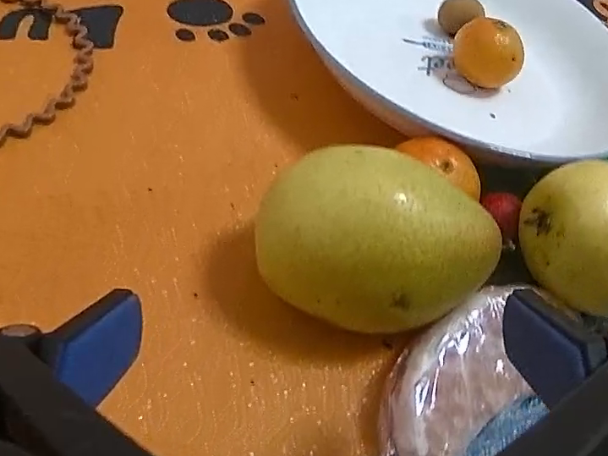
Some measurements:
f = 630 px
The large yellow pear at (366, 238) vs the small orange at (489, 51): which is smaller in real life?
the small orange
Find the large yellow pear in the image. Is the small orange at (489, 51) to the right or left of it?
right
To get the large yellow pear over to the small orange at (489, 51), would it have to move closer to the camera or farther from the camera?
farther
